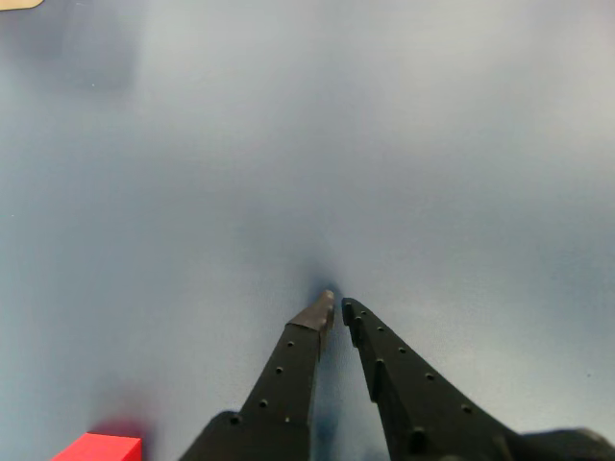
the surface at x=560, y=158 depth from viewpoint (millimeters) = 143
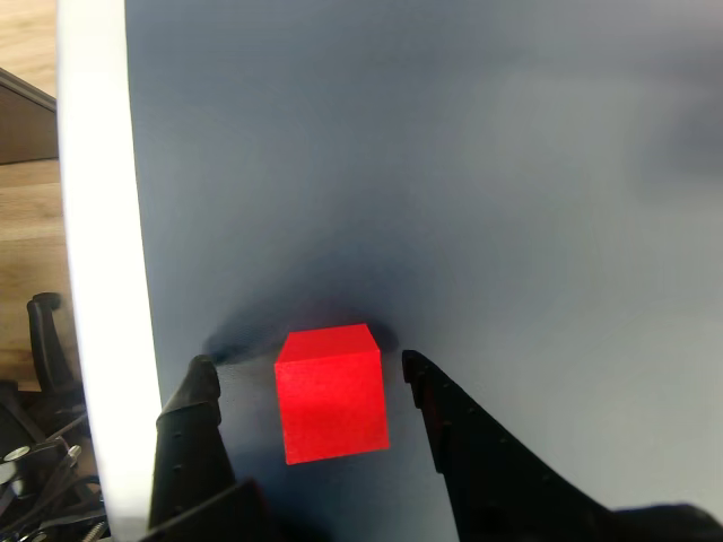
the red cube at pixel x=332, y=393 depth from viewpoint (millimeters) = 101
